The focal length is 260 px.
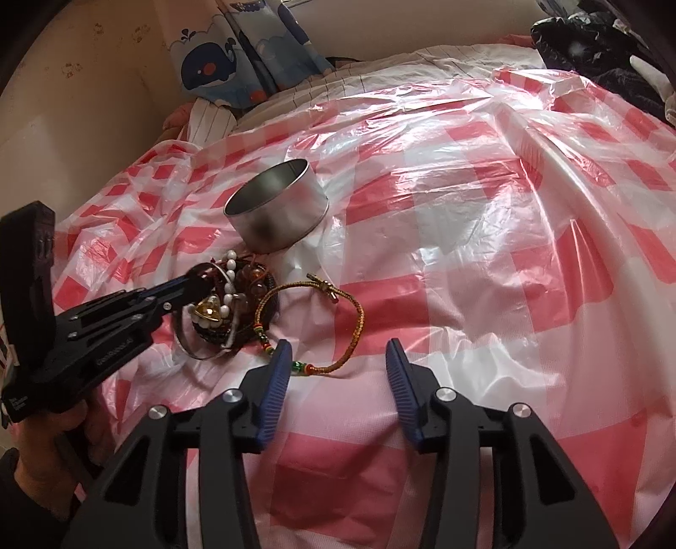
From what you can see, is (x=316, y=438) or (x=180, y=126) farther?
(x=180, y=126)

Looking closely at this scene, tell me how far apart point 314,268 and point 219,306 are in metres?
0.079

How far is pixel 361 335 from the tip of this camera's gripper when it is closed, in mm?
25

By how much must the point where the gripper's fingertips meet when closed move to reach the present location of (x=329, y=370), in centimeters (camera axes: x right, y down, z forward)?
(-0.6, 1.2, 1.3)

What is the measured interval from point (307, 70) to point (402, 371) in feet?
3.473

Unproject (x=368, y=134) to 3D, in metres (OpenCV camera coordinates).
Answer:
(0.042, -0.213, 0.326)

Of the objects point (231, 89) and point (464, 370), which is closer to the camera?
point (464, 370)

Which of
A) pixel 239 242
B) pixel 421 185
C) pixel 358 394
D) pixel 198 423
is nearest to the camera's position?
pixel 198 423

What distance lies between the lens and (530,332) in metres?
0.101

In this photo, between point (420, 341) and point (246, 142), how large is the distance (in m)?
0.579

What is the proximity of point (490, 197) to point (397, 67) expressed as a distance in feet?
2.365

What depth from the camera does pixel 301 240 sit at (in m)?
0.224

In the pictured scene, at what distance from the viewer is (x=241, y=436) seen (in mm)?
64

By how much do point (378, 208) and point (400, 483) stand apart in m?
0.186

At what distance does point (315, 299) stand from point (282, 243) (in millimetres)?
82

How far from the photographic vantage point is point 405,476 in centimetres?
8.2

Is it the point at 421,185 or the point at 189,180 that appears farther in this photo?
the point at 189,180

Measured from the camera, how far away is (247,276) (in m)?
0.193

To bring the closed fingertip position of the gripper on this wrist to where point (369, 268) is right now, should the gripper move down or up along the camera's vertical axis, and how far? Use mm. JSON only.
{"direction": "up", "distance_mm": 47}

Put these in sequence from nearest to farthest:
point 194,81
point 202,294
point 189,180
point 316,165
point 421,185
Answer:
point 202,294 < point 421,185 < point 316,165 < point 189,180 < point 194,81

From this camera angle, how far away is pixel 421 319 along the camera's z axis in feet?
0.461

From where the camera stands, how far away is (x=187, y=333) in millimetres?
202

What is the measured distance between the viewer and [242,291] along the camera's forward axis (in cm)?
19.4

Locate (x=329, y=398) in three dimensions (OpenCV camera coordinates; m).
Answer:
(-0.005, 0.059, 0.124)

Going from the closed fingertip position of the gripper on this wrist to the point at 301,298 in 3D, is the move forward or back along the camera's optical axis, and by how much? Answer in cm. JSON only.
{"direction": "forward", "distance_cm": 5.5}

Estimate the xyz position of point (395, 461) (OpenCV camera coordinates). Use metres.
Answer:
(0.023, 0.073, 0.088)

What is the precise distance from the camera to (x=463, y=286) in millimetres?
139
